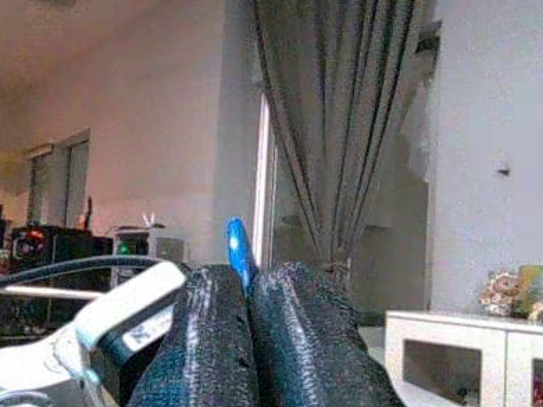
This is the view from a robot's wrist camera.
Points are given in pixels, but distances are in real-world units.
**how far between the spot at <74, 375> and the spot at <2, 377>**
3.8 cm

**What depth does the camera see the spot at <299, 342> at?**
6.8 cm

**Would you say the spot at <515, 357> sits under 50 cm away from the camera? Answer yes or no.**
no

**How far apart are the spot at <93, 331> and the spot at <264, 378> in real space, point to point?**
14.4 cm

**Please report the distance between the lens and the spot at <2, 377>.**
27.6 cm

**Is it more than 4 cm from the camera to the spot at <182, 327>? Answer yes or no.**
yes

